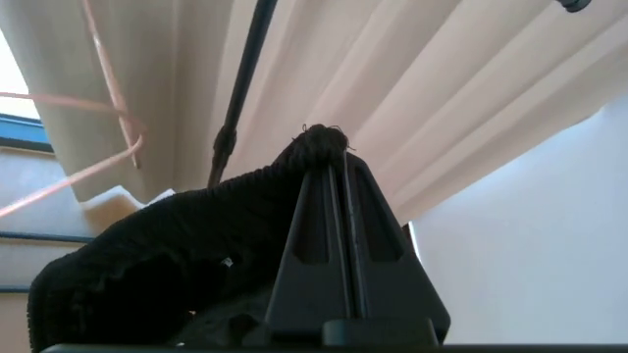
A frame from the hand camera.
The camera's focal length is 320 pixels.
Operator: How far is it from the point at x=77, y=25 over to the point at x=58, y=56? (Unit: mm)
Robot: I get 79 mm.
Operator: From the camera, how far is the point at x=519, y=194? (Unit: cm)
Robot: That's 107.5 cm.
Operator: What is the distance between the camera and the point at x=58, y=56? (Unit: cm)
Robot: It's about 65.8 cm away.
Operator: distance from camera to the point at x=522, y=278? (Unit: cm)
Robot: About 100.4 cm from the camera.
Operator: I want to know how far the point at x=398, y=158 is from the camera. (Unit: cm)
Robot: The point at x=398, y=158 sits about 115.9 cm away.
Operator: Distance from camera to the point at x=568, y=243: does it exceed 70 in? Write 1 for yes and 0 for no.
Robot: 0
